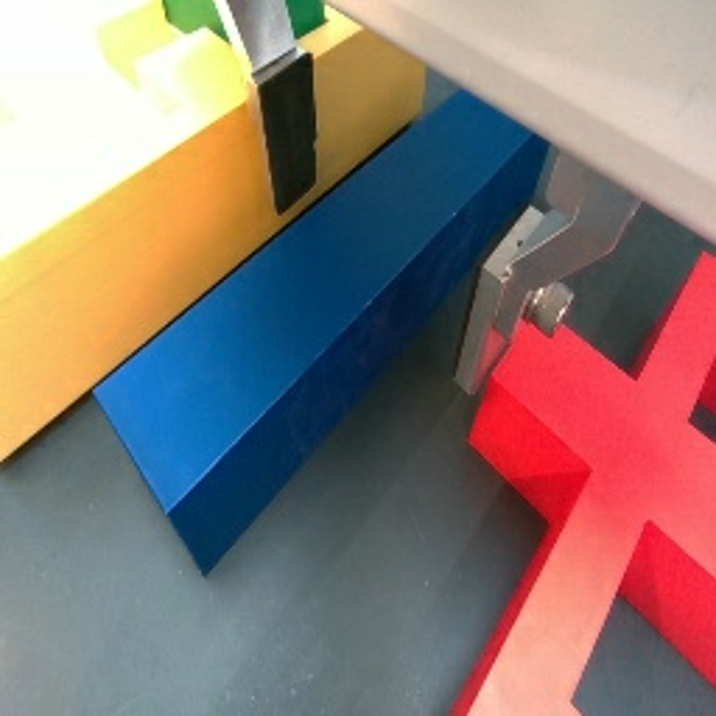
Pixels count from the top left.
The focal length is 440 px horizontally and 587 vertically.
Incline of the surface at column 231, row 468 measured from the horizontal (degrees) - 90°
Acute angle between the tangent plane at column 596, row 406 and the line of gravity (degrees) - 90°
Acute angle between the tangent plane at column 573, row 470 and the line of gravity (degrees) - 1°
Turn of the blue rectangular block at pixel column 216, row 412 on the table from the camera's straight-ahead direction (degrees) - 41°
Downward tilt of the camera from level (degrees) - 53°
